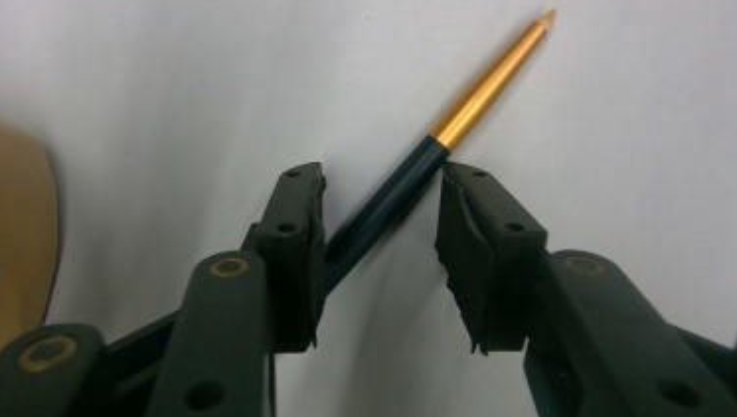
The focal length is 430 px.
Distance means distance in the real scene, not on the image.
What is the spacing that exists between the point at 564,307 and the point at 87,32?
0.394ft

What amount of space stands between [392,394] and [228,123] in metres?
0.084

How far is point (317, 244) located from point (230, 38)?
58mm

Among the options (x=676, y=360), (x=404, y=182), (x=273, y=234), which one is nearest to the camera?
(x=676, y=360)

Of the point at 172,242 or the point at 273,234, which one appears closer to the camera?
the point at 273,234

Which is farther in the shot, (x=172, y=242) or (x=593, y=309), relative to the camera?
(x=172, y=242)

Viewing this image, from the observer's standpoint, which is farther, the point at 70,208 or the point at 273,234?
the point at 70,208

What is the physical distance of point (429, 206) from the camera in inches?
4.39

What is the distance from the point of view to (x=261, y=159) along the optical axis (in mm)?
108

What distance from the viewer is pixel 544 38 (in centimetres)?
10.7

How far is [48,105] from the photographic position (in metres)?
0.105

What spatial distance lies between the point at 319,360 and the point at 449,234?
0.170 feet

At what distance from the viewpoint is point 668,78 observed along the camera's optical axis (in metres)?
0.109

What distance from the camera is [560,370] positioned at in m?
0.066

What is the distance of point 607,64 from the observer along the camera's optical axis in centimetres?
10.8

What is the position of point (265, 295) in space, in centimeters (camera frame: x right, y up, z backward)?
(-1.6, -1.4, -6.6)

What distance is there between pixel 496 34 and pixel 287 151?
5.9cm

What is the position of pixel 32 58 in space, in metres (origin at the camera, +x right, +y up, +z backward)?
(-0.083, 0.037, -0.103)

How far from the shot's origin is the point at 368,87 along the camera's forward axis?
0.351 ft

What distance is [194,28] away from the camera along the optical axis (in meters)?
0.104

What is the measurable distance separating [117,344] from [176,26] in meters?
0.077

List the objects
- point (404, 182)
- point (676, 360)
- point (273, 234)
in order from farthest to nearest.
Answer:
point (404, 182)
point (273, 234)
point (676, 360)

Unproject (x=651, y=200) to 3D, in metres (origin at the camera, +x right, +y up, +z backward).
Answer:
(0.073, 0.002, -0.113)
